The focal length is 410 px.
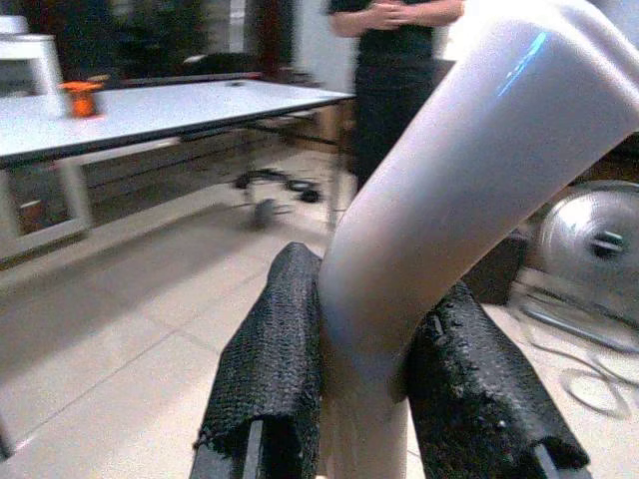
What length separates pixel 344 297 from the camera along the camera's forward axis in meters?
0.074

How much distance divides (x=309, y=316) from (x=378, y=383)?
0.019 m

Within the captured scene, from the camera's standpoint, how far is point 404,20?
122.7cm

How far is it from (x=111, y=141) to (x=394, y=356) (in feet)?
3.032

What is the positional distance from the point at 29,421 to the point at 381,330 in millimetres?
1205

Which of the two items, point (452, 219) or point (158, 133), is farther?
point (158, 133)

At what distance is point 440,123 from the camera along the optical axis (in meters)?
0.062

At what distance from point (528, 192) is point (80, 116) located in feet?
3.780

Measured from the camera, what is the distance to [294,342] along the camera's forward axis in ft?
0.198

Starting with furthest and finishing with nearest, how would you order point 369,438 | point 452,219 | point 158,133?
point 158,133 > point 369,438 > point 452,219

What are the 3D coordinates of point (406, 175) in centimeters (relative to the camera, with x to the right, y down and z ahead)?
(1.4, -1.0, 6.5)

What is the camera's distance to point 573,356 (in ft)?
3.959

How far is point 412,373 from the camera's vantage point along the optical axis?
2.82 inches

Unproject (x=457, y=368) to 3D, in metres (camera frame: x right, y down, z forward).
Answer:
(0.020, 0.019, 0.058)

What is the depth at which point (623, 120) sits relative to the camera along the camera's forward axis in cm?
6.0

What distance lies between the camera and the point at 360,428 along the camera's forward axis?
0.264ft

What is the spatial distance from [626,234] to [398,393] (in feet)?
4.777

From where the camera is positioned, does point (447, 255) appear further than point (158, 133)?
No

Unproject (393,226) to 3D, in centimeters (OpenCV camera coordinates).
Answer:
(1.2, -0.2, 6.5)

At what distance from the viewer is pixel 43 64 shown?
1.406m

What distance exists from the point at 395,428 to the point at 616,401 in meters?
1.311

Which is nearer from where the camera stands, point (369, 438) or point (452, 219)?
point (452, 219)

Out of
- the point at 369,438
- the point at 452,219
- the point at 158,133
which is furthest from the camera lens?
the point at 158,133
